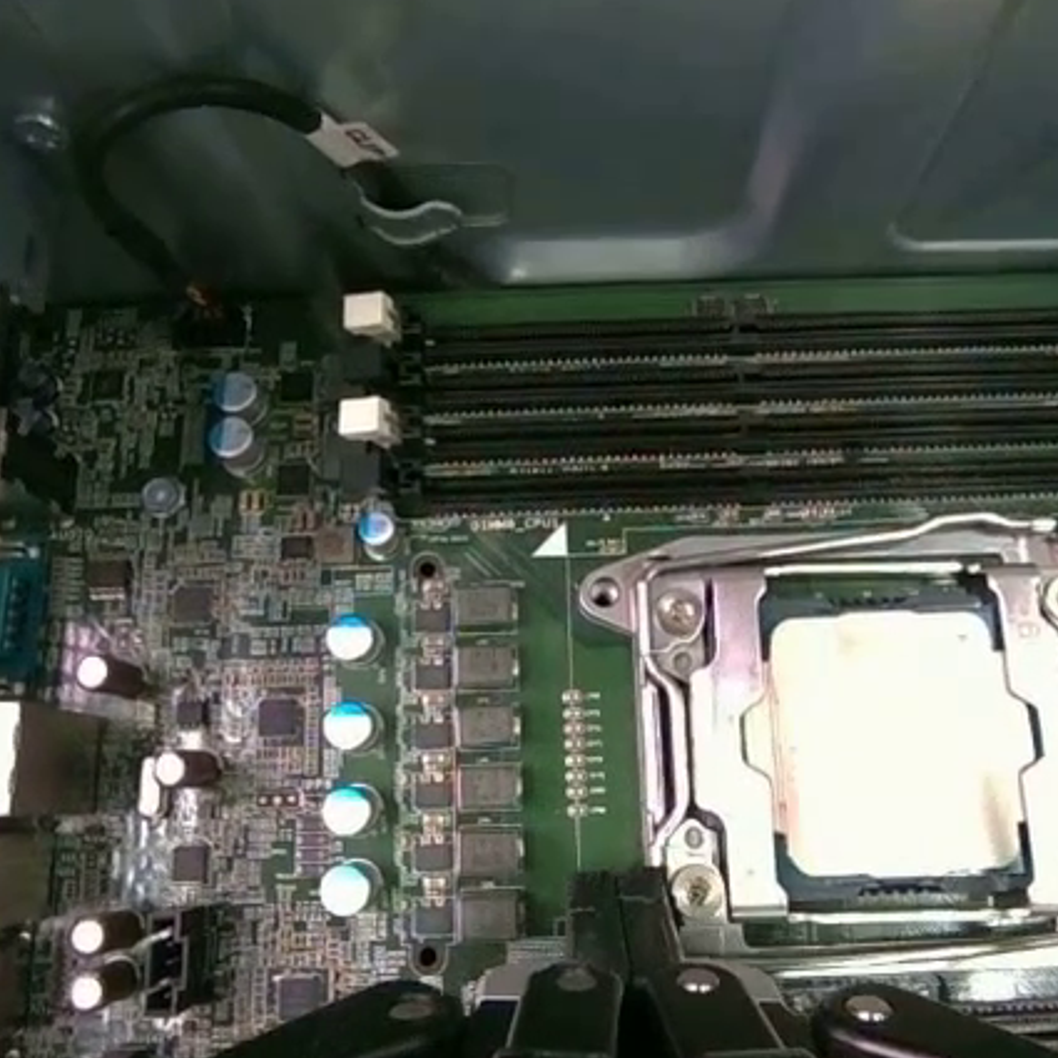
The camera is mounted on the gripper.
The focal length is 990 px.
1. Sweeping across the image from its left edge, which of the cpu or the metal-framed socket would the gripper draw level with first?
The metal-framed socket.
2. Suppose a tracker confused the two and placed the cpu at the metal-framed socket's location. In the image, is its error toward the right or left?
Left.
